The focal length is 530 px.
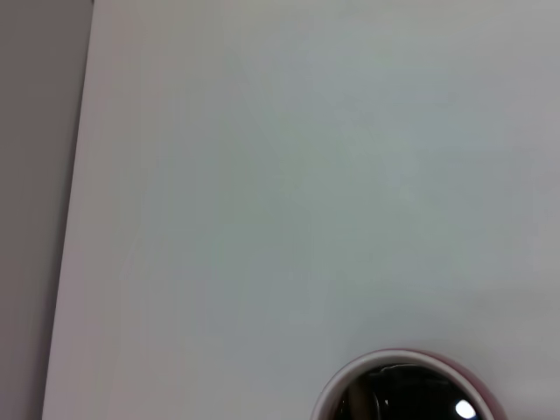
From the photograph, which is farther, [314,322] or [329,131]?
[329,131]

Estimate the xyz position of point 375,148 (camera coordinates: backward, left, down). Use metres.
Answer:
(-0.359, -0.068, -0.043)

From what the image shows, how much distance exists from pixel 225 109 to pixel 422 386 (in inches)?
9.84

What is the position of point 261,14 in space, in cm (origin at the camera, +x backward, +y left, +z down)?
(-43.5, 1.1, -16.1)

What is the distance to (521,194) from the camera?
0.318 meters

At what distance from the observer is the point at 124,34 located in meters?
0.480

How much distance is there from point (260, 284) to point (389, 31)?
0.205m

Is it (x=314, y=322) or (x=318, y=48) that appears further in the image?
(x=318, y=48)

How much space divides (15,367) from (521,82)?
1.271 ft

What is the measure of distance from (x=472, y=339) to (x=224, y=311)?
6.04 inches

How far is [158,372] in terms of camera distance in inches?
13.91

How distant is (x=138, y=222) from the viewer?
0.402 metres

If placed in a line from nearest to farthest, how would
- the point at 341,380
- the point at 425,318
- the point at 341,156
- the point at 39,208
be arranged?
the point at 341,380, the point at 425,318, the point at 341,156, the point at 39,208

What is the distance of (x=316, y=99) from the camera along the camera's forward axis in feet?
1.276

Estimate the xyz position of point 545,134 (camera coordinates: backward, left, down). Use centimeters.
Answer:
(-32.6, -16.4, -4.7)

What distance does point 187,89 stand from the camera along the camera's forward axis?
43.3 centimetres

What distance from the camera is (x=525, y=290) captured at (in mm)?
299

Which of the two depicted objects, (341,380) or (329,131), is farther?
(329,131)

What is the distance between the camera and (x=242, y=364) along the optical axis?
0.336 m

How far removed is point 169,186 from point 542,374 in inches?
10.73

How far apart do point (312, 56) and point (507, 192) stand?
6.82 inches

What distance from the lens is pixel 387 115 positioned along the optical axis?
36.5cm

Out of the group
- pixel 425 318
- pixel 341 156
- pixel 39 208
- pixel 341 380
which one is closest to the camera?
pixel 341 380
